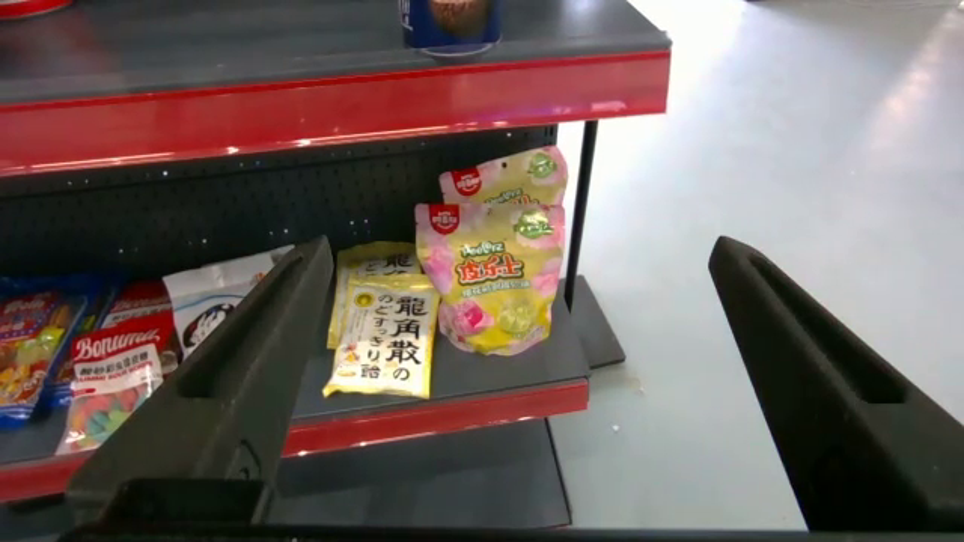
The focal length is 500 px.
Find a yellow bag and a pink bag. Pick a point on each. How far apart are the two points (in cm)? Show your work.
Yellow bag: at (381, 339), depth ≈ 65.2 cm
Pink bag: at (490, 279), depth ≈ 59.5 cm
Difference across the image ≈ 16.2 cm
Depth difference = 65.2 - 59.5 = 5.7 cm
Total distance = sqrt(difference across the image^2 + depth difference^2) = sqrt(16.2^2 + 5.7^2) = 17.2 cm
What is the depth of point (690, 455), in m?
1.092
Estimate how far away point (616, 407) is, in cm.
116.2
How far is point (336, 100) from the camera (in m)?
0.306
